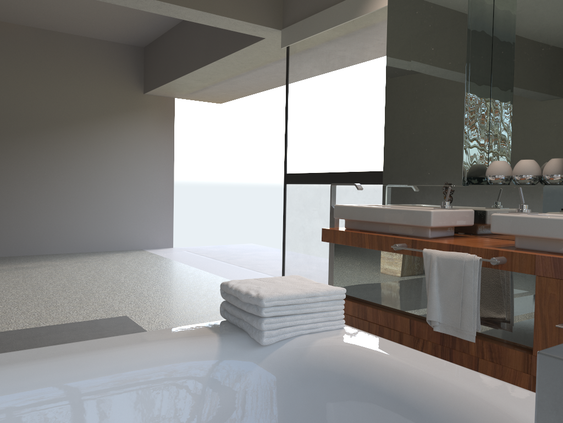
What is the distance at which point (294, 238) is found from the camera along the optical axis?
268 inches

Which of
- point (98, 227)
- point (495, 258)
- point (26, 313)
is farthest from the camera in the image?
point (98, 227)

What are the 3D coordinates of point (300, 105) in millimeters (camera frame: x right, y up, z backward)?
(269, 1432, -6914)

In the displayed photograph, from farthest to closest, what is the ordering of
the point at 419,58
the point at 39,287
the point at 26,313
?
1. the point at 39,287
2. the point at 26,313
3. the point at 419,58

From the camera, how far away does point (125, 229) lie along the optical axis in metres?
7.18

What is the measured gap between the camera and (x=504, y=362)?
6.66 feet

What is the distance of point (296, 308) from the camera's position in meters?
1.46

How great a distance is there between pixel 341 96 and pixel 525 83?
3828mm

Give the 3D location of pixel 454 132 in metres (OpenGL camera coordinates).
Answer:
(0.98, 0.42, -2.75)

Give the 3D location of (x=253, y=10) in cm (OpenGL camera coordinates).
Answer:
(-24, 162, -405)

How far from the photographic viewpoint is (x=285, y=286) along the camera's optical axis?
62.3 inches

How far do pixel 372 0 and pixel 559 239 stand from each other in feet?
6.91

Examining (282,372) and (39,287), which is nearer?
(282,372)

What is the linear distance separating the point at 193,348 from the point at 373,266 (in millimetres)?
1541

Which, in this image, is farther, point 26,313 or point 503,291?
point 26,313

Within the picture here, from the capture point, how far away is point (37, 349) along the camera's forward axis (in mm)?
1298

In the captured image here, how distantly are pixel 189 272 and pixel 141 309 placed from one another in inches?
65.3

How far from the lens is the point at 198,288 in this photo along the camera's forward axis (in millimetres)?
4556

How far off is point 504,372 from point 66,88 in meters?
6.45

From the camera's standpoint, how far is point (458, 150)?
2.73 m

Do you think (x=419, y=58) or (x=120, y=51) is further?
(x=120, y=51)

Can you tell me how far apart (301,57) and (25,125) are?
19.0ft

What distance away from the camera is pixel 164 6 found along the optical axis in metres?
3.71
